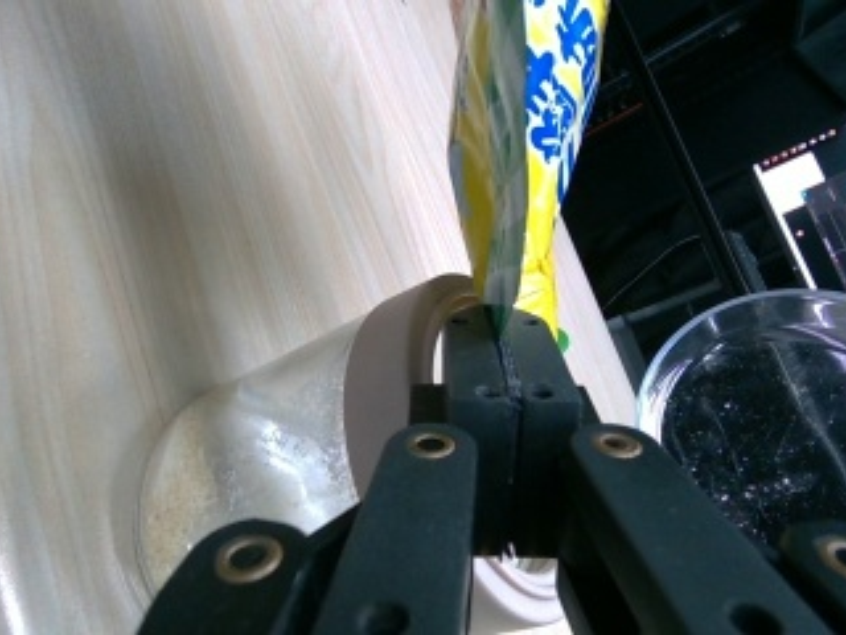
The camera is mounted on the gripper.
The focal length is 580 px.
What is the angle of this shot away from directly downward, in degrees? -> 60
